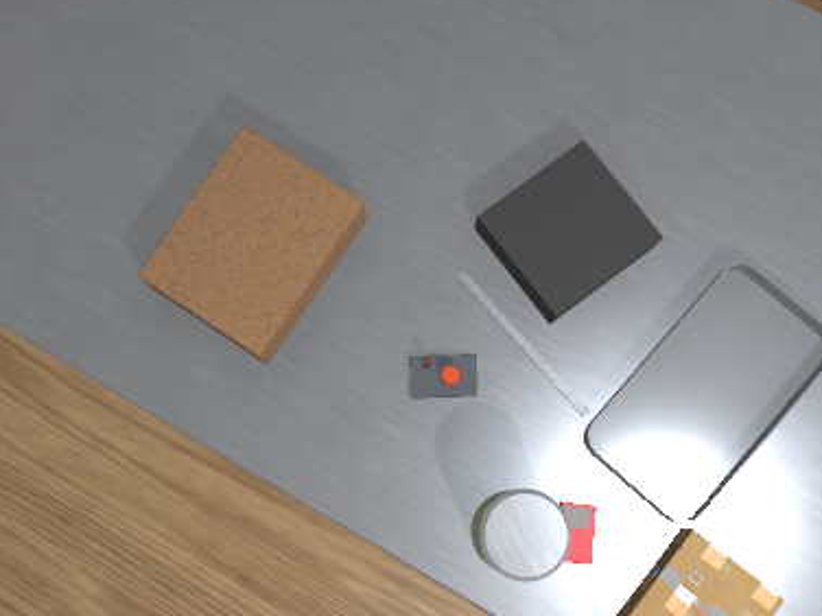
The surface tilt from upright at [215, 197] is 90°.
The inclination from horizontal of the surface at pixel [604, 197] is 0°.
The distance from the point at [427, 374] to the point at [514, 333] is 0.092 m.
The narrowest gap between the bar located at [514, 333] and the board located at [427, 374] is 0.036 m.
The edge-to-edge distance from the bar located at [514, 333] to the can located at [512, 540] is 0.088 m.
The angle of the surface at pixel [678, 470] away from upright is 90°.
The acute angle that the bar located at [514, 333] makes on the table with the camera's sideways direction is 49°.
